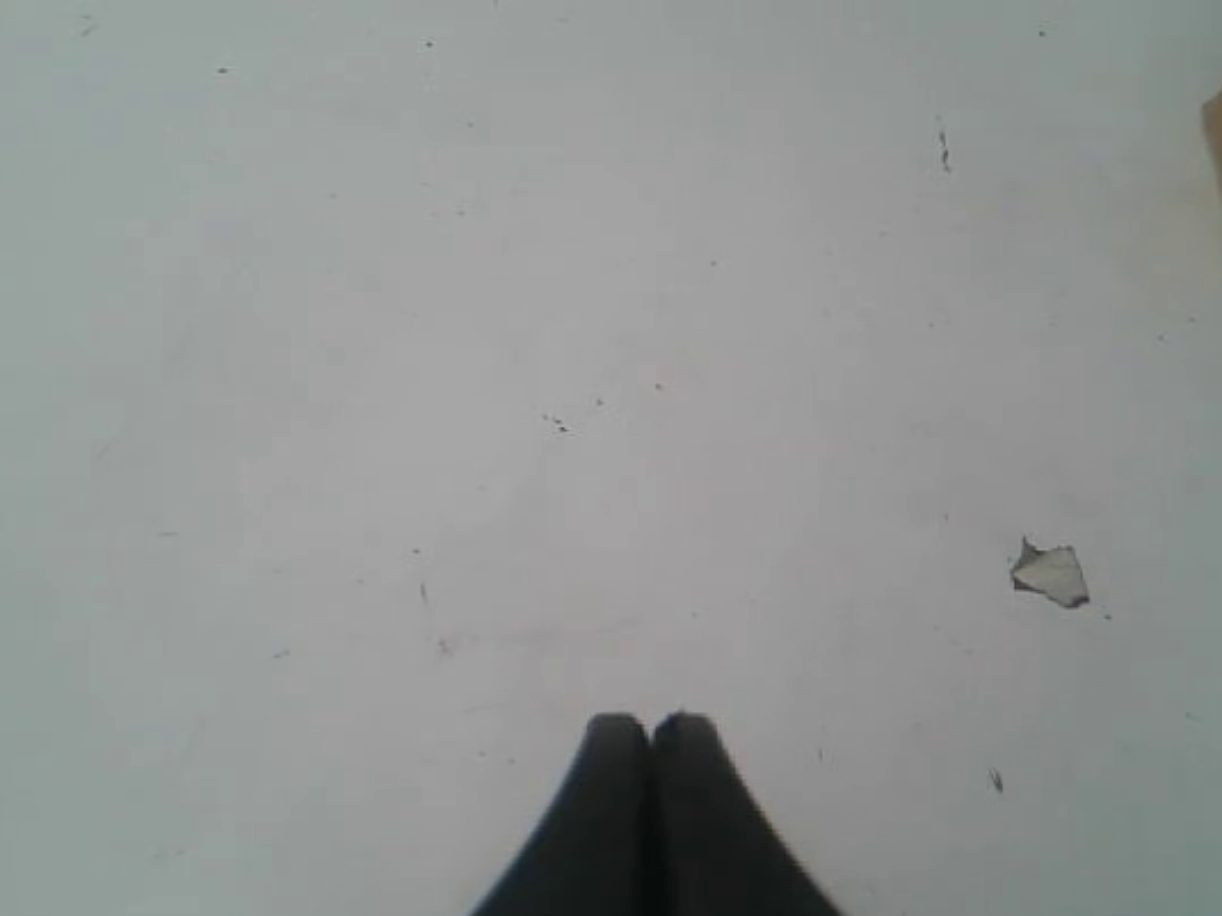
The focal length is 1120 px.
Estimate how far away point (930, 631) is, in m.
0.279
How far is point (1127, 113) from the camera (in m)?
0.475
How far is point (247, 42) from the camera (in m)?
0.417
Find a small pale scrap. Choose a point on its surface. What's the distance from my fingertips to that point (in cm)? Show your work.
Where the fingertips would meet: pixel (649, 797), depth ≈ 12.0 cm
Small pale scrap: pixel (1051, 572), depth ≈ 29.8 cm
Forward = object depth − fingertip depth = 29.8 − 12.0 = 17.8 cm
Right of the fingertips ≈ 10.9 cm
Down from the fingertips ≈ -1.2 cm
Straight-line distance = √(forward² + right² + down²) = √(17.8² + 10.9² + (-1.2)²) = 20.9 cm
